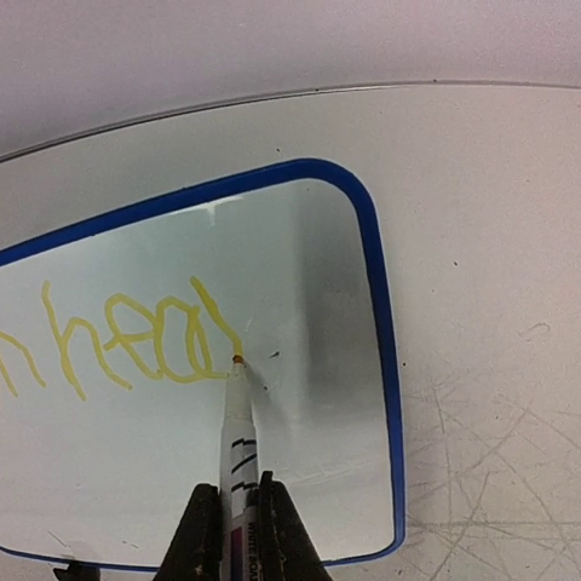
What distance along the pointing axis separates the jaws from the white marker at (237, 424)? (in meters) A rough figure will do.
0.02 m
